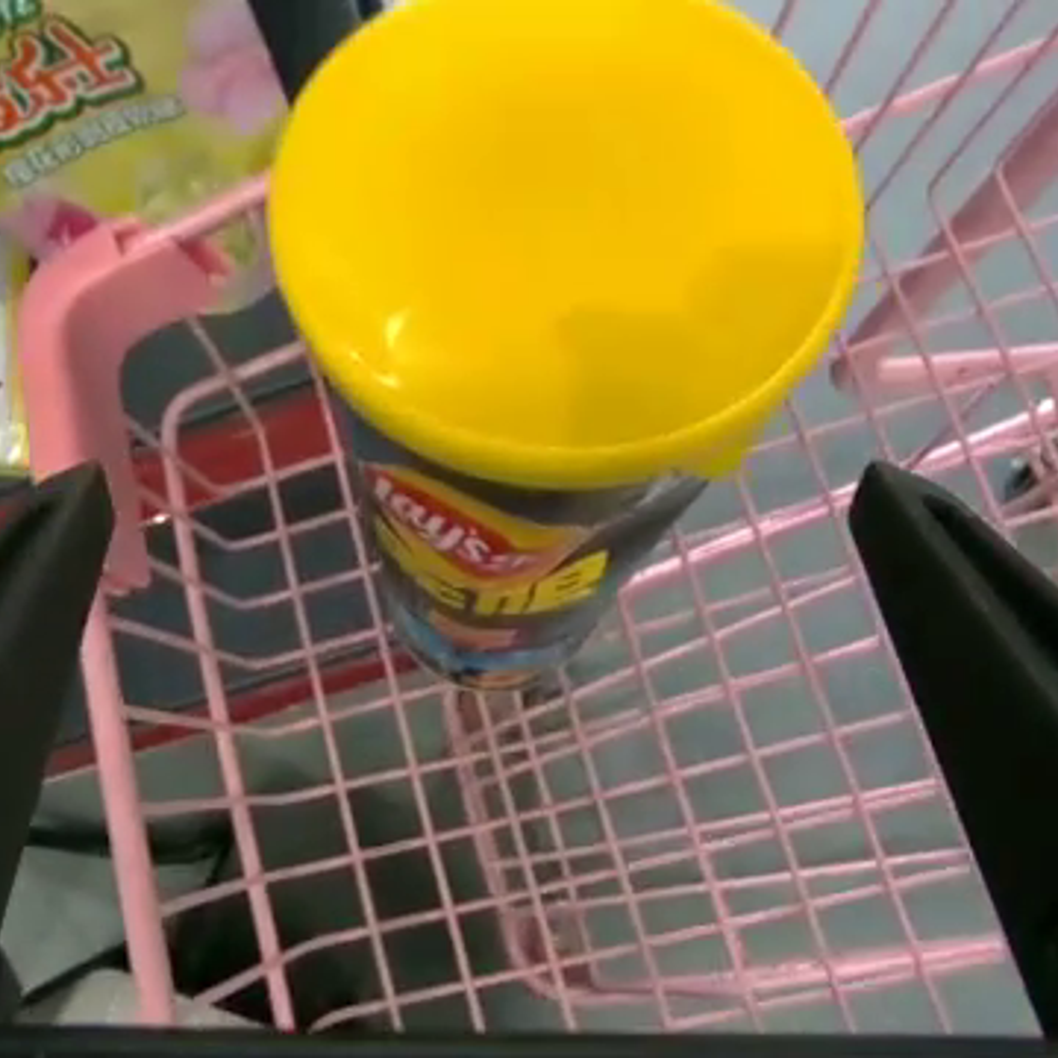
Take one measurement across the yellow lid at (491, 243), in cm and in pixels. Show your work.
Actual size ≈ 6.1 cm
Endpoints: (271, 243), (859, 243)
Apparent size = 859 - 271 = 588 px
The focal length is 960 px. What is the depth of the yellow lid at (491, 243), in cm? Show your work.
Distance = focal length · actual size / apparent size = 960 · 6.1 / 588 = 10.0 cm
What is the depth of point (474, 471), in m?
0.11
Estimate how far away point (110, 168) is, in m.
0.38
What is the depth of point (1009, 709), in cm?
9.1
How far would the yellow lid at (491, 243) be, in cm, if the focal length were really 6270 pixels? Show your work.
Distance = focal length · actual size / apparent size = 6270 · 6.1 / 588 = 65.0 cm
